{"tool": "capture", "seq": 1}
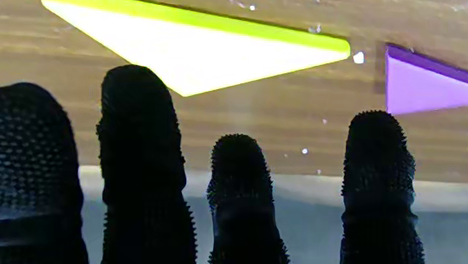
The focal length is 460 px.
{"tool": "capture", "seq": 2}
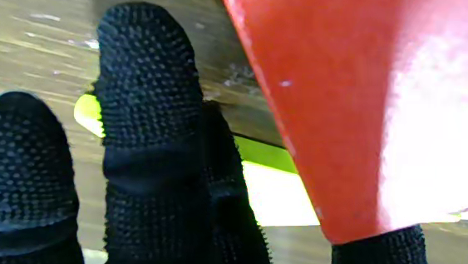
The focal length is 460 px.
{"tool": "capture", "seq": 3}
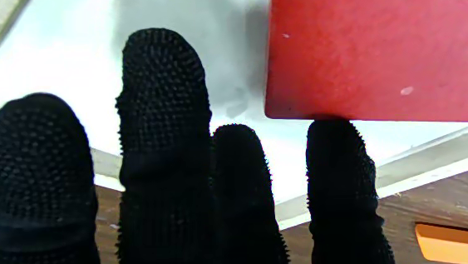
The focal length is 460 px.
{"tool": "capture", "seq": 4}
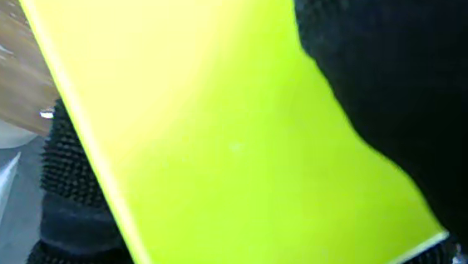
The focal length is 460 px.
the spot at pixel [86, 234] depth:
9.8 cm.
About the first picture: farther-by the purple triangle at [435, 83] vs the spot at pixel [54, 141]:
15.7 cm.
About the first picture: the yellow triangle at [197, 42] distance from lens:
20.5 cm.
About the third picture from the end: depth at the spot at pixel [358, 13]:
7.2 cm.
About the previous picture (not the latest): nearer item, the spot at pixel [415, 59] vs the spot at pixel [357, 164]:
The spot at pixel [415, 59].
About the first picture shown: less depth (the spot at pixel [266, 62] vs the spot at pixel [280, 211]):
The spot at pixel [266, 62].
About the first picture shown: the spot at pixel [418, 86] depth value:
24.5 cm.
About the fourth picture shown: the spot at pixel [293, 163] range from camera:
8.2 cm.
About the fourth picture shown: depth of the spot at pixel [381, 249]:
8.2 cm.
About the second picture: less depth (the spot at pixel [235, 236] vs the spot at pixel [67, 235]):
The spot at pixel [67, 235].
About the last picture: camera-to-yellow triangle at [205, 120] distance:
8.1 cm.
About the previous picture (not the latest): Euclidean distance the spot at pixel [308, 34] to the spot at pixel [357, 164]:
4.5 cm.
